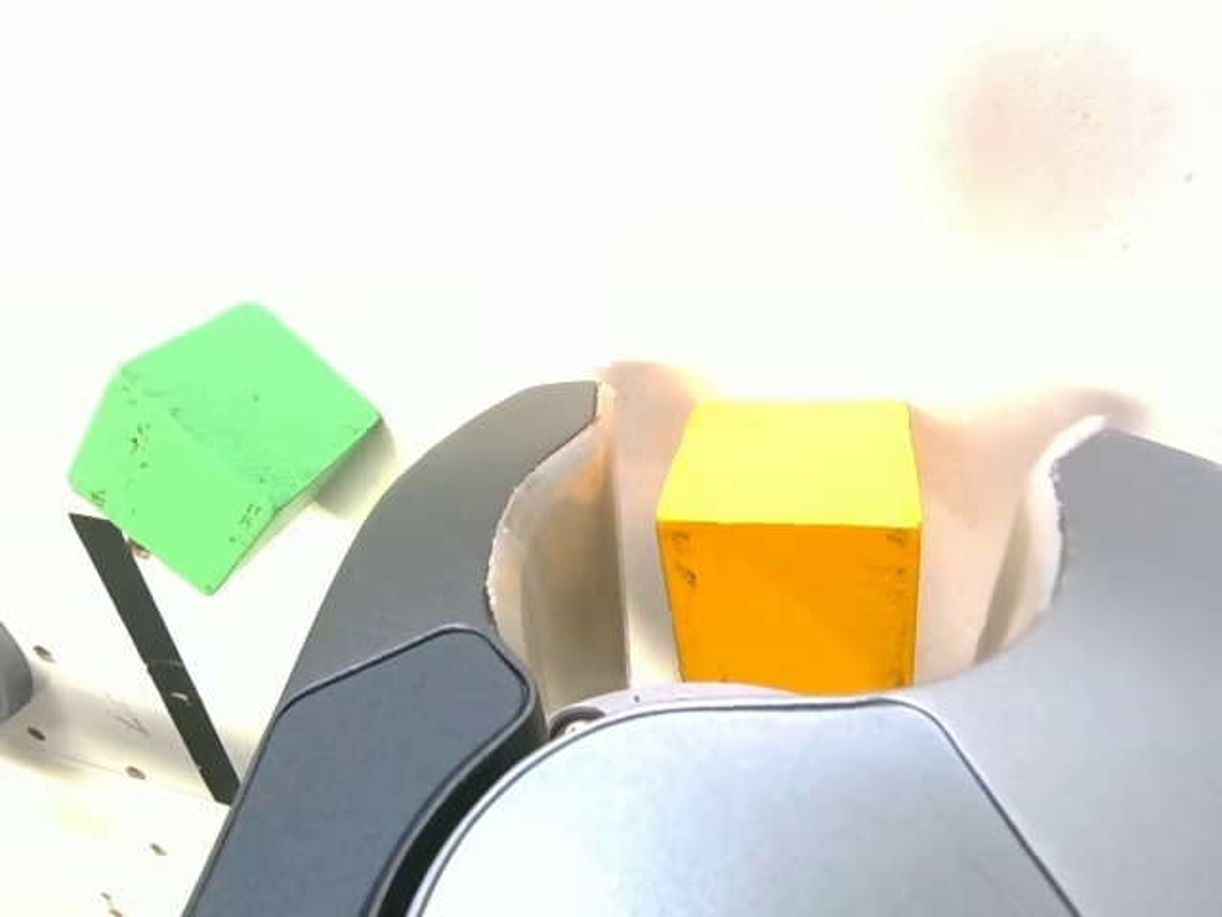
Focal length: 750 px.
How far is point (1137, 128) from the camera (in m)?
0.109
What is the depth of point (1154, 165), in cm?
11.1
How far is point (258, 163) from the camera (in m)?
0.153
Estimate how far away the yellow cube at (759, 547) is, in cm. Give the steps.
True size ≈ 3.9 cm
Edges: (659, 547), (919, 547)
Size in pixels = 919 - 659 = 260 px
Distance = focal length × true size / size in pixels = 750 × 3.9 / 260 = 11.2 cm
